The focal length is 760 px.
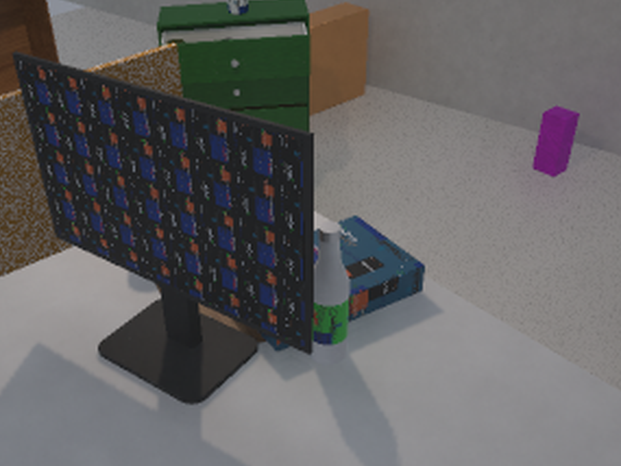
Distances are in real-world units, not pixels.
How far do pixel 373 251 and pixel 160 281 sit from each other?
0.389 m

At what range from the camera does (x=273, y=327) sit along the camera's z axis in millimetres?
1008

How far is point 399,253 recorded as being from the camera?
130.9 cm

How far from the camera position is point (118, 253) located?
1.142 m

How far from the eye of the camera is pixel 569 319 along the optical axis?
104.37 inches

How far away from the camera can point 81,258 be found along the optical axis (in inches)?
55.04

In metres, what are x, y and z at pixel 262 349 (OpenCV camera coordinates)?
(-0.076, 0.185, 1.187)

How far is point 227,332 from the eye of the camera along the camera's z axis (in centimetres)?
120.3

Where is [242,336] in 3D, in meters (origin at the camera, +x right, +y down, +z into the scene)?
(-0.108, 0.165, 1.195)

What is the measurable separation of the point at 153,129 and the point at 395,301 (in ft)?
1.743

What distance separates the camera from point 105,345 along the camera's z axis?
3.851 feet

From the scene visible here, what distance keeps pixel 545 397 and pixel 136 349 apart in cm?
61.2

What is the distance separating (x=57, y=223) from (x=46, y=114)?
0.666 feet

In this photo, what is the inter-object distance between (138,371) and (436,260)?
1960 mm

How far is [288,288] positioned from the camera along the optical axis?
3.129 feet

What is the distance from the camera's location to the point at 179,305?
113.0cm

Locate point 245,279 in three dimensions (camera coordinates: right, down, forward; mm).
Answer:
(-87, 62, 995)
